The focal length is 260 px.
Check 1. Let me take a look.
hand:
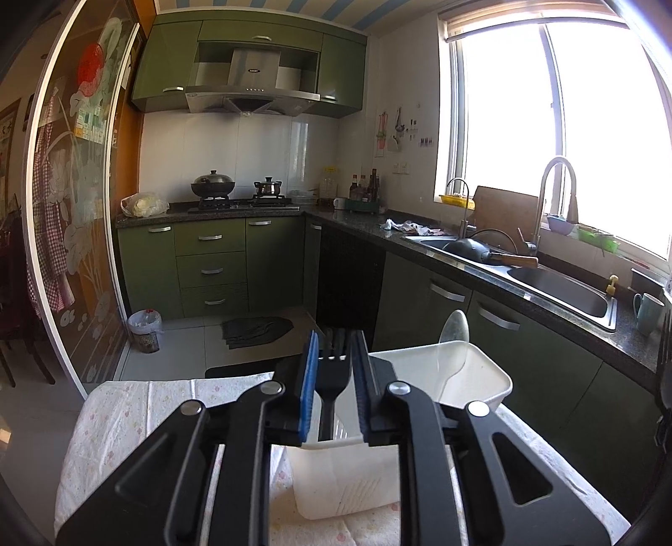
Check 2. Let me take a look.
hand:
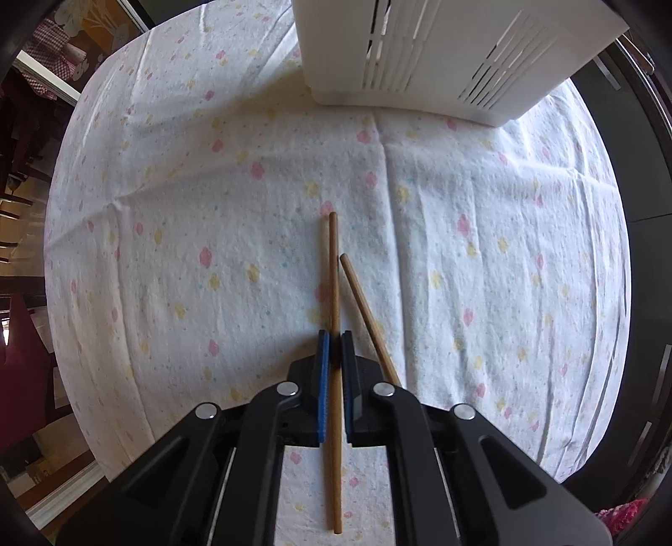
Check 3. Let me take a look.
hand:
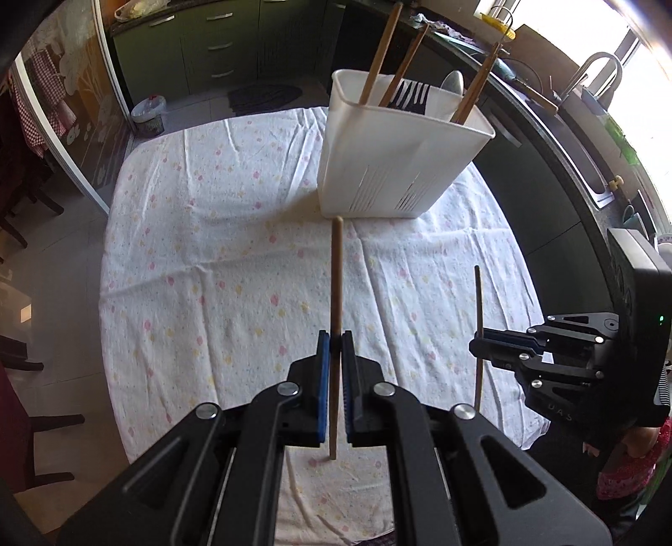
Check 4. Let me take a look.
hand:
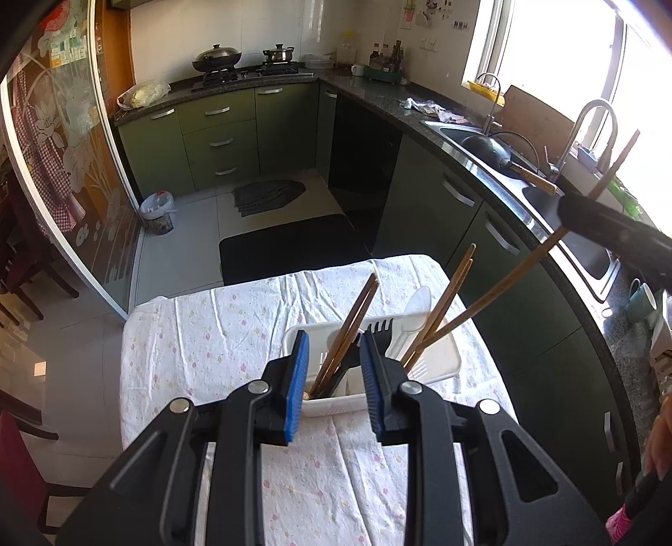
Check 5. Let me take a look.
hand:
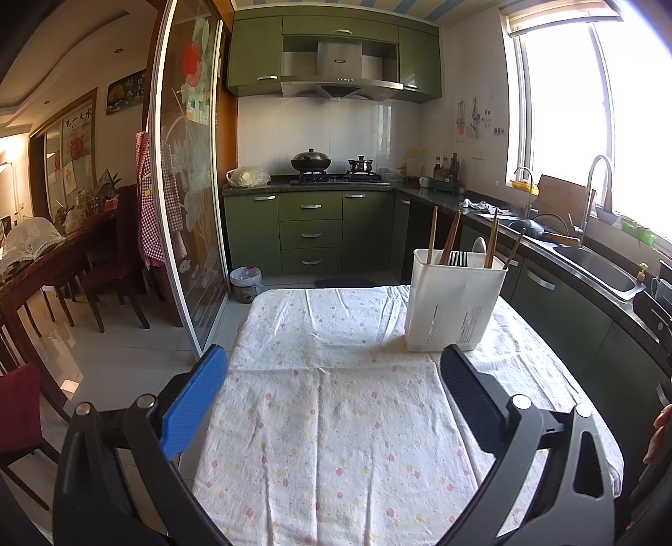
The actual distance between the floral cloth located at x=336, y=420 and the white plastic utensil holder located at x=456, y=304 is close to 0.8 ft.
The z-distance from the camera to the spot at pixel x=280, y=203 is 5.9 ft.
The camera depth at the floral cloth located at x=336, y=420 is 0.9 ft.
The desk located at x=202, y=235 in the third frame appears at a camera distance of 0.9 ft.
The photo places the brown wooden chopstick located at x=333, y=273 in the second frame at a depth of 0.4 ft.
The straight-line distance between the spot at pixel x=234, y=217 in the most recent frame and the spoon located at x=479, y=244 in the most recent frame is 5.7 ft.
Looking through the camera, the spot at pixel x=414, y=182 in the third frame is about 0.8 ft away.
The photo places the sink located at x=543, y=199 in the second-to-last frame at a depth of 2.2 ft.
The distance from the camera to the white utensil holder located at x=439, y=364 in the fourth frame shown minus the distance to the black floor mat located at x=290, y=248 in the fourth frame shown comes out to -4.0 ft.
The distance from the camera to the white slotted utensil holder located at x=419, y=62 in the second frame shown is 0.3 ft.
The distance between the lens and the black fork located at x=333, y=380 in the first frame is 0.4 ft.
